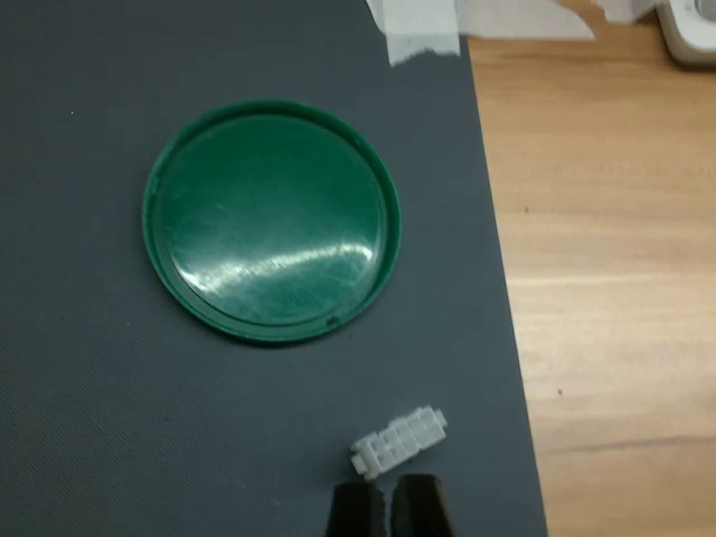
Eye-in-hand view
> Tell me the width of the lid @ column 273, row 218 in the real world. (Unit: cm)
8.7
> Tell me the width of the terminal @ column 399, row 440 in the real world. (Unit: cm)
1.1
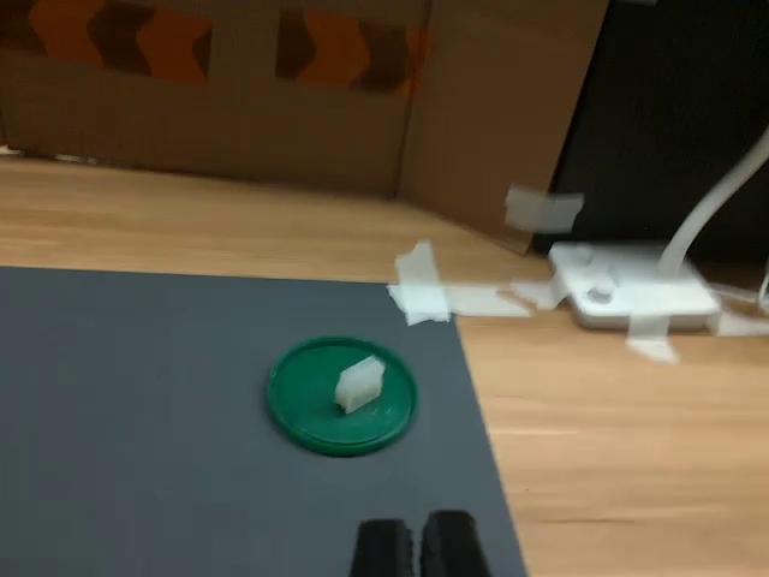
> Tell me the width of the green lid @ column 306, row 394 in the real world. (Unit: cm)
8.6
